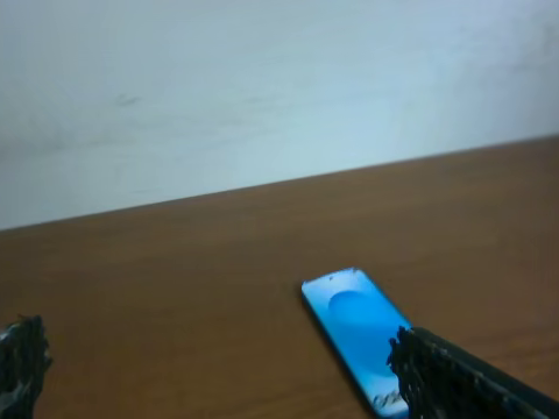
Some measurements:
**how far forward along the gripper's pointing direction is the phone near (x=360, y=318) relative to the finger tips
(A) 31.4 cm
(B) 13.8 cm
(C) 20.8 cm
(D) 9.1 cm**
C

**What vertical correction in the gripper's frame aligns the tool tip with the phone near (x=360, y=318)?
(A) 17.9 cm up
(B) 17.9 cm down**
B

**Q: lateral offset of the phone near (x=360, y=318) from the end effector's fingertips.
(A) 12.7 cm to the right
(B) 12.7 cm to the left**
A

